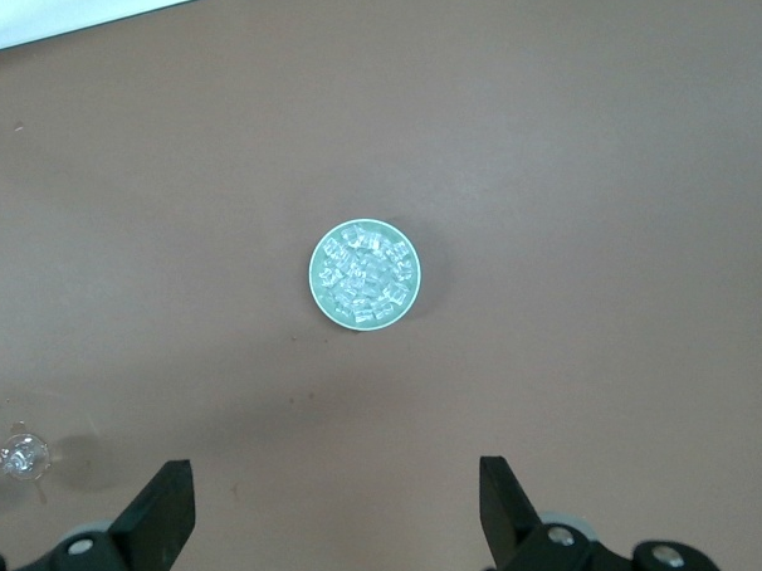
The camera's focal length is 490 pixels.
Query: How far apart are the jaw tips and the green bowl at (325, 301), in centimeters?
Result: 44.1 centimetres
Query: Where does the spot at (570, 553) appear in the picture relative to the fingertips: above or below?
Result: below
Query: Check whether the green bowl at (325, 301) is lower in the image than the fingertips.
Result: no
